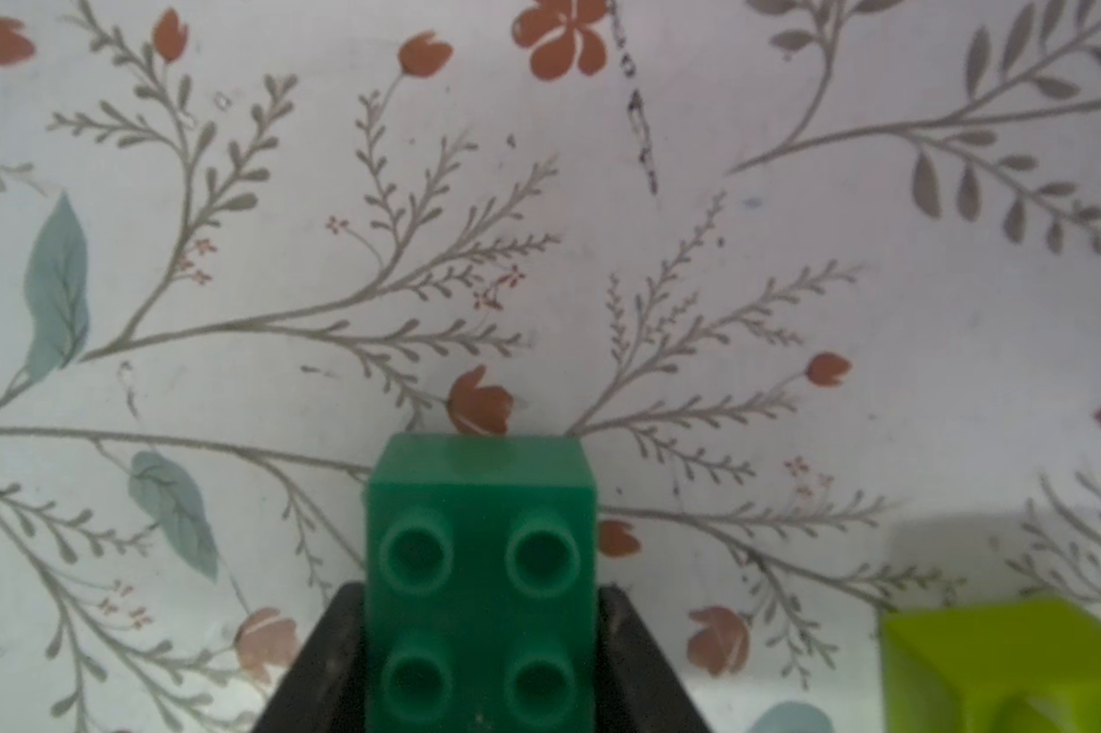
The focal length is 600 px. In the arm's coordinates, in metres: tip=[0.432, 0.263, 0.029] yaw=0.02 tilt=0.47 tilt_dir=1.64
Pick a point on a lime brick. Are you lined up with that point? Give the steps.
Lime brick: at (1039, 724)
Spot straight below the gripper: (486, 624)
Offset right in the picture: about 0.077 m
Offset up in the picture: about -0.006 m
Picture right, in the arm's axes = (cos(yaw), sin(yaw)) = (cos(0.02), sin(0.02)) = (1.000, 0.020)
Picture up, in the arm's axes = (-sin(yaw), cos(yaw)) = (-0.020, 1.000)
Move = offset right * picture right + offset up * picture up = 0.077 * (1.000, 0.020) + (-0.006) * (-0.020, 1.000) = (0.077, -0.004) m
Goal = tip + move = (0.432, 0.263) + (0.077, -0.004) = (0.509, 0.259) m
Distance to move = sqrt(0.077^2 + (-0.004)^2) = 0.077 m
Lined up (within 0.02 m)? 0.077 >= 0.02, so no
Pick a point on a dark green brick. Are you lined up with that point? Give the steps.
Dark green brick: at (482, 501)
Spot straight below the gripper: (486, 624)
Offset right in the picture: about -0.001 m
Offset up in the picture: about 0.023 m
Picture right, in the arm's axes = (cos(yaw), sin(yaw)) = (cos(0.02), sin(0.02)) = (1.000, 0.020)
Picture up, in the arm's axes = (-sin(yaw), cos(yaw)) = (-0.020, 1.000)
Move = offset right * picture right + offset up * picture up = -0.001 * (1.000, 0.020) + 0.023 * (-0.020, 1.000) = (-0.001, 0.023) m
Goal = tip + move = (0.432, 0.263) + (-0.001, 0.023) = (0.431, 0.286) m
Distance to move = sqrt((-0.001)^2 + 0.023^2) = 0.023 m
Lined up (within 0.02 m)? 0.023 >= 0.02, so no
